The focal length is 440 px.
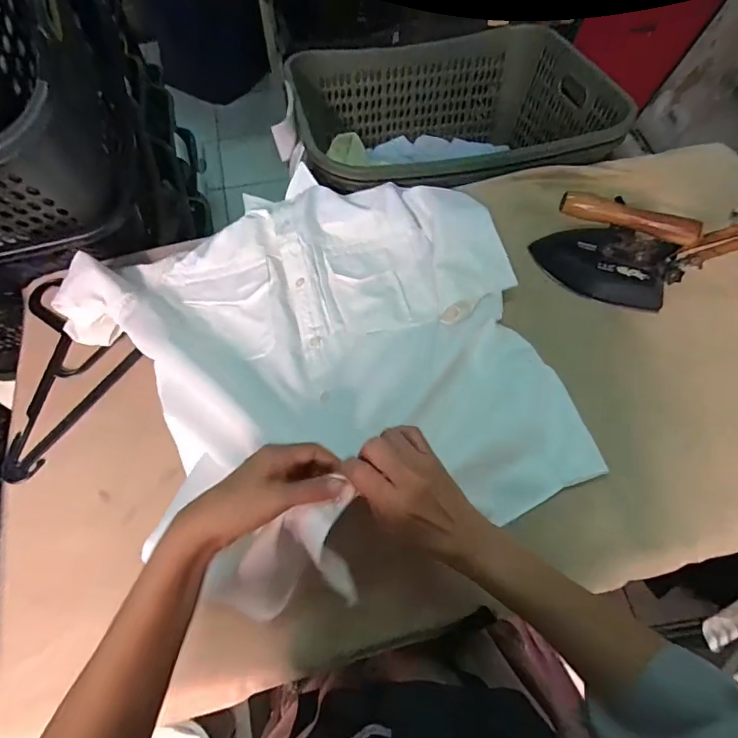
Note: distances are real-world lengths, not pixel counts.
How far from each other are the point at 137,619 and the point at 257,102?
6.974 feet

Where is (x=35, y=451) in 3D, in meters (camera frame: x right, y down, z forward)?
(-0.411, 0.102, 0.541)

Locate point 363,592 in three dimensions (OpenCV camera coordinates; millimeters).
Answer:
(-6, 236, 463)

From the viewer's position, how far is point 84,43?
1.916 feet

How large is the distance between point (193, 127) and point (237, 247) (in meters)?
1.59

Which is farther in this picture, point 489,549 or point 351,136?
point 351,136

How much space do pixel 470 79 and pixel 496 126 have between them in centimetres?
12.3

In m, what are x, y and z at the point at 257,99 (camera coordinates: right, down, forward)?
(-0.484, -1.175, 1.913)

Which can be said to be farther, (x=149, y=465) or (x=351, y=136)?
(x=351, y=136)

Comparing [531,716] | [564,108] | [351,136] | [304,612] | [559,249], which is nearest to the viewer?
[531,716]

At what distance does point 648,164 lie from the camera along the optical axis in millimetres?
725

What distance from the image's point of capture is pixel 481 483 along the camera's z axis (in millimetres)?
500

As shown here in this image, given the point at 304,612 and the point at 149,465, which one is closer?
the point at 304,612

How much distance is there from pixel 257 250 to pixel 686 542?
0.63 metres

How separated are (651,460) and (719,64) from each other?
63.33 inches

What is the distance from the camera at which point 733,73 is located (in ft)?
4.50

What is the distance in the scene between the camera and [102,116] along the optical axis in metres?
0.60

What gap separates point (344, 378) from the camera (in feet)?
1.64

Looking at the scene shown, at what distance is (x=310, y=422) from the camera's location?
1.485ft

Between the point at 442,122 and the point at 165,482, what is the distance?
99.5cm

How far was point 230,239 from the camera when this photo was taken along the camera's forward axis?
60.4cm

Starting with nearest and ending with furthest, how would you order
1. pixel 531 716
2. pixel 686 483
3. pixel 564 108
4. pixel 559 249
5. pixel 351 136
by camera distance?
pixel 531 716 < pixel 686 483 < pixel 559 249 < pixel 564 108 < pixel 351 136

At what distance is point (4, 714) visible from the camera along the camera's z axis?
43.2 cm
